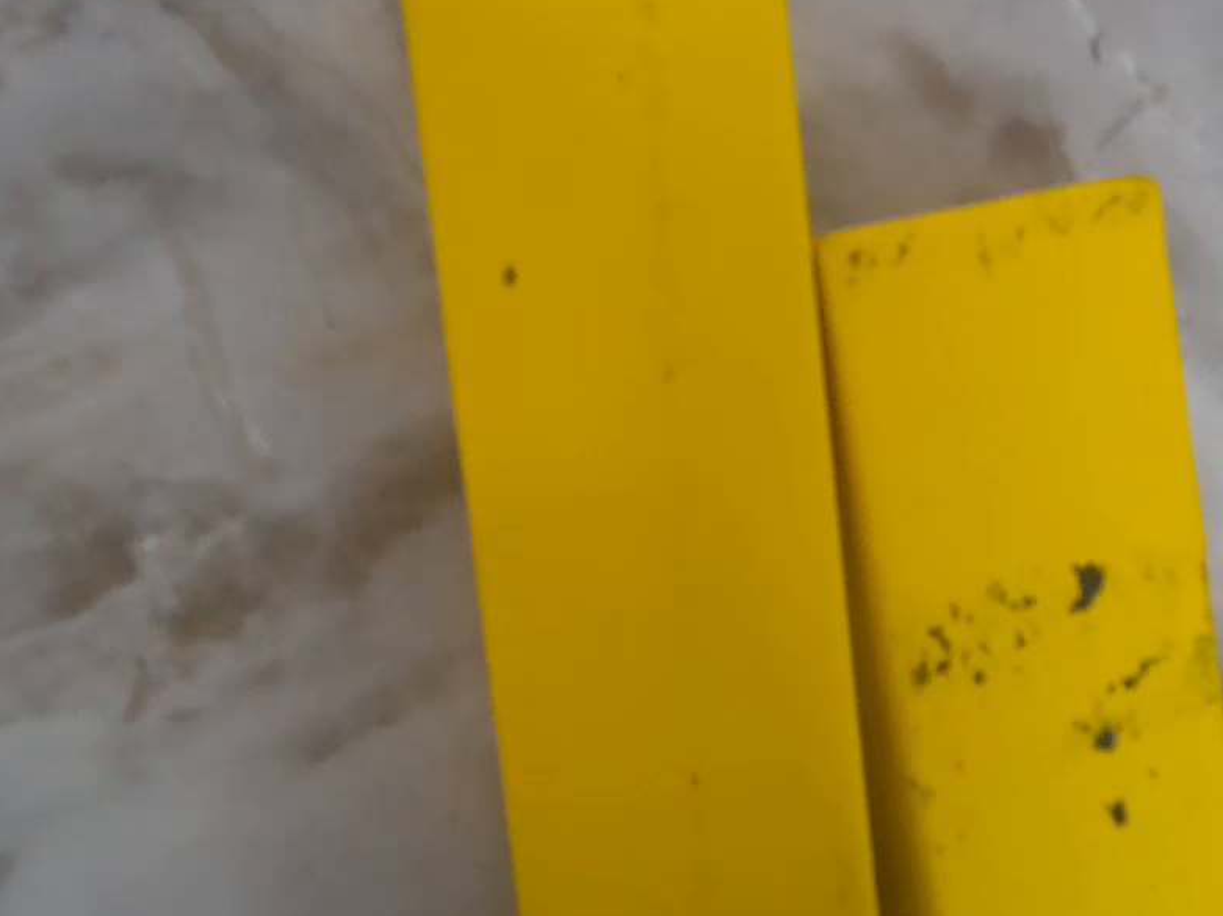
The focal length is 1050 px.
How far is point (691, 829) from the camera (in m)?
0.087
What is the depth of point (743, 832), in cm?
8.7
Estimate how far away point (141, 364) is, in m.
0.091
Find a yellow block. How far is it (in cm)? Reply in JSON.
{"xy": [597, 3], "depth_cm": 8.1}
